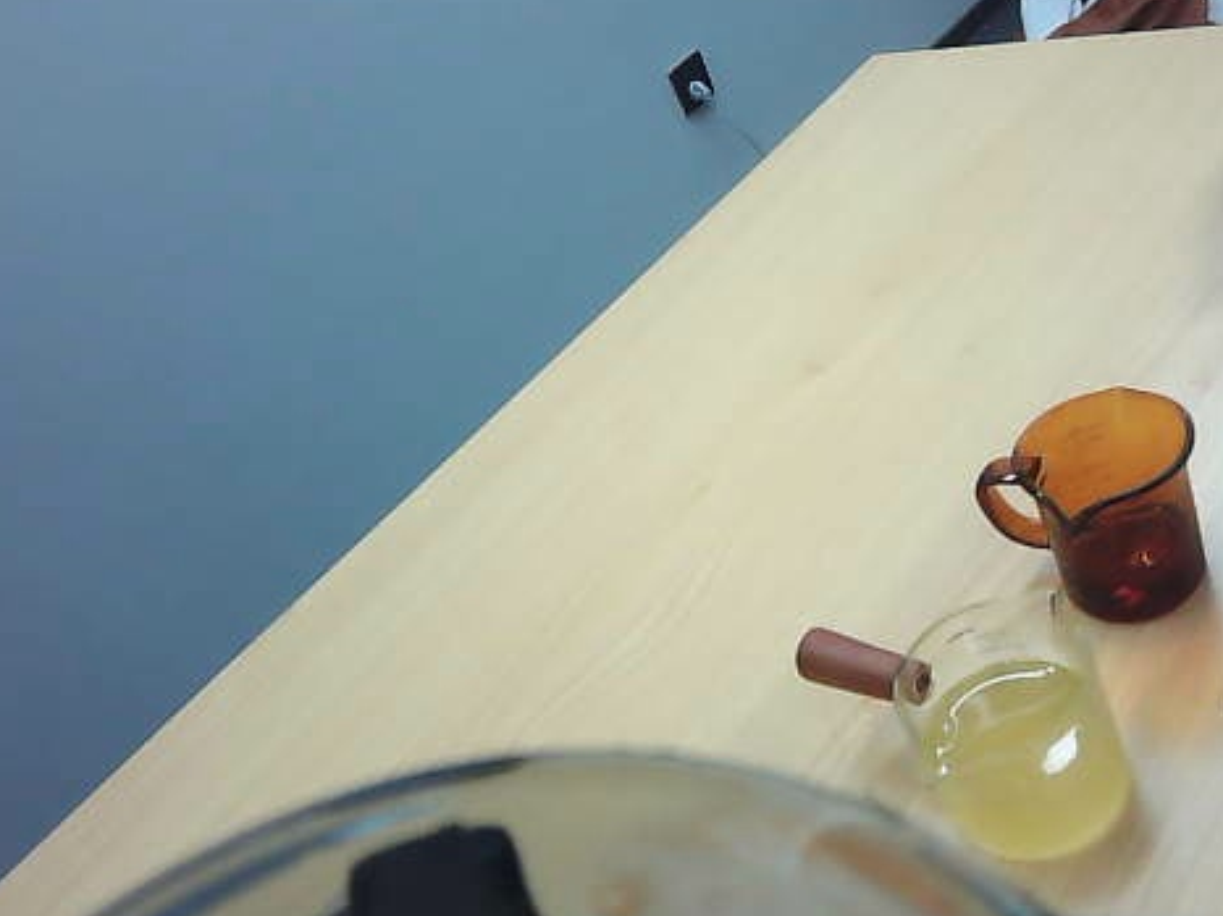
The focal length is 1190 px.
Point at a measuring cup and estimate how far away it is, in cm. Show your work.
Pixel: (1103, 458)
Edges: (1039, 417), (1201, 579)
Size in the image = sqrt((1201 - 1039)^2 + (579 - 417)^2) = 229 px
Physical size: about 7.7 cm
Depth = focal length * physical size / size in the image = 1190 * 7.7 / 229 = 40.0 cm
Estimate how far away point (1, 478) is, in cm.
144.9
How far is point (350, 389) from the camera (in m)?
1.753
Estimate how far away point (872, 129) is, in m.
0.798
